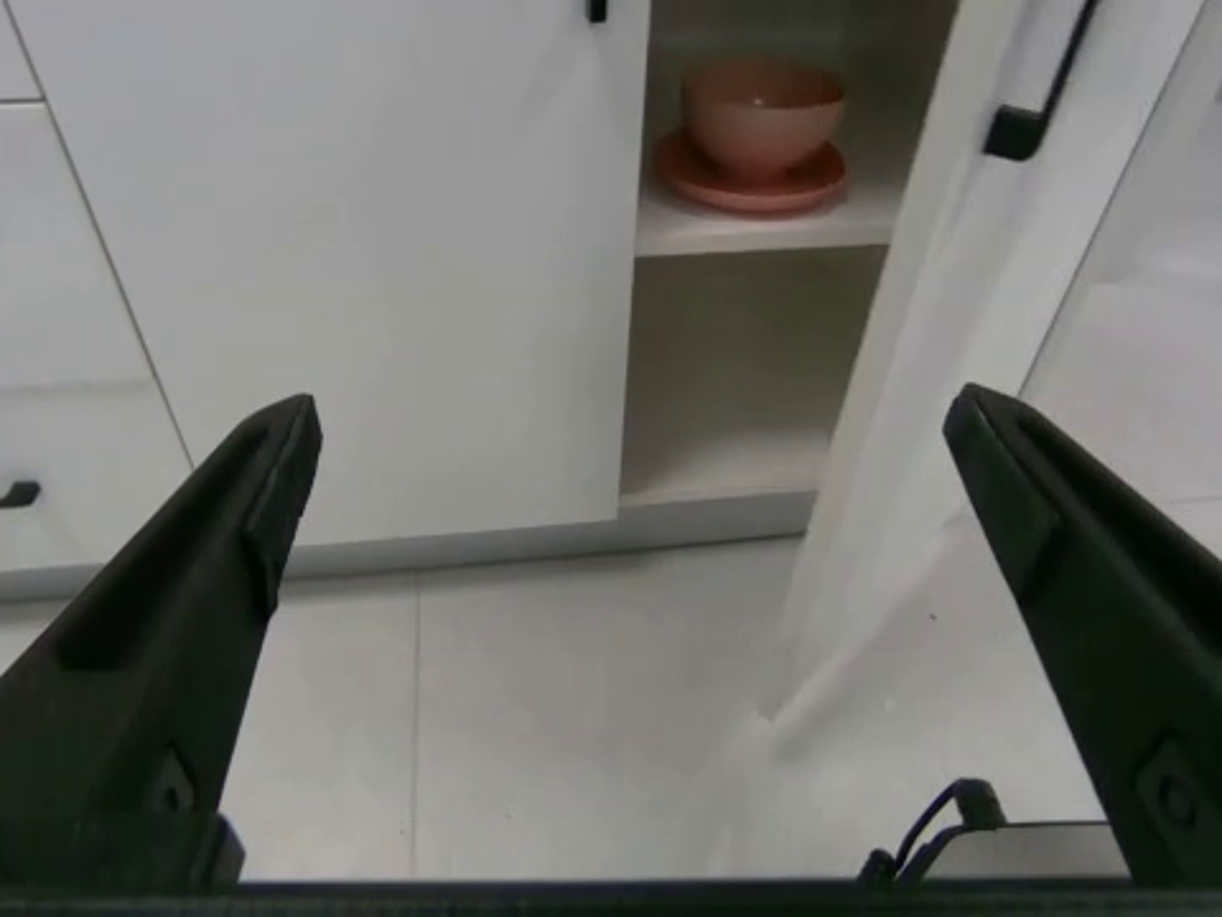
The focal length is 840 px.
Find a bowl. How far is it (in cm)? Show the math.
Position in the image: (772, 138)
Edge pixels: (686, 119), (838, 119)
Span in the image = 838 − 686 = 152 px
Actual span ≈ 12.6 cm
Distance = focal length × actual span / span in the image = 840 × 12.6 / 152 = 69.6 cm
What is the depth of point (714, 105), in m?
0.685
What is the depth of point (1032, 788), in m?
0.754
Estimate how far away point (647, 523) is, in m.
0.923
